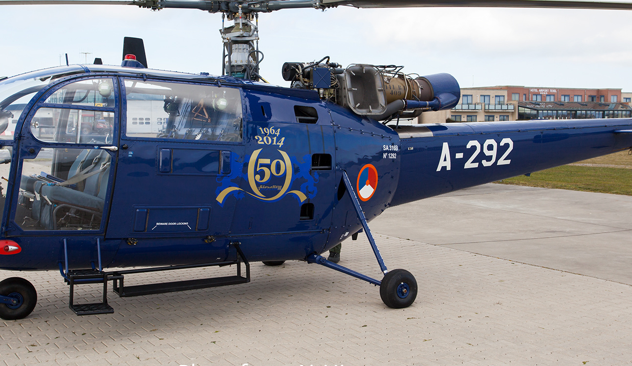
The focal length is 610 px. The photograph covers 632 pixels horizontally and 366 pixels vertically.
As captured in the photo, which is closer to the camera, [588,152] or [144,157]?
[144,157]

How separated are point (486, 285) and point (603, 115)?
12.9m

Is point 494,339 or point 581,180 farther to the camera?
point 581,180

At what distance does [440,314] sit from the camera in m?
6.78

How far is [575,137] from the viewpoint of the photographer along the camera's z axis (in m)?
9.21

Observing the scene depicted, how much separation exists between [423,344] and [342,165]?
231 centimetres

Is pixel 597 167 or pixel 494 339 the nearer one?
pixel 494 339

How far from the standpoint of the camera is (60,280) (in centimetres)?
809

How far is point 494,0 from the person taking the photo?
6.54 meters

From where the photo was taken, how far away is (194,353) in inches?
216

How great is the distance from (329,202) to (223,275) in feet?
7.55

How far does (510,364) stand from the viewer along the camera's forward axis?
5276 millimetres

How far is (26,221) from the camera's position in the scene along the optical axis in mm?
5584

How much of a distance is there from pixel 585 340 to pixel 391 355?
197 centimetres

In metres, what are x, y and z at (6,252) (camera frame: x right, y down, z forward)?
(-2.86, 0.64, 5.56)

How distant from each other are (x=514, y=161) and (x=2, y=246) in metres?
6.59

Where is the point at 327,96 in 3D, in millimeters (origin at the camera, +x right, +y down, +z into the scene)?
(134, -1065, 7461)

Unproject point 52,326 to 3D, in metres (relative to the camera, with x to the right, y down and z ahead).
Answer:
(-2.70, 1.47, 6.20)

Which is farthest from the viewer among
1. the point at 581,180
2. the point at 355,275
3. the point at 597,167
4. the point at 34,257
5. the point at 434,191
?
the point at 597,167

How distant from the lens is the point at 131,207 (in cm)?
586

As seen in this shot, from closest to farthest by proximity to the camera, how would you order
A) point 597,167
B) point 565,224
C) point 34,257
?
point 34,257 < point 565,224 < point 597,167

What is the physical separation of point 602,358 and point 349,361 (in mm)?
2232

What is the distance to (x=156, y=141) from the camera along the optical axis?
5899 millimetres
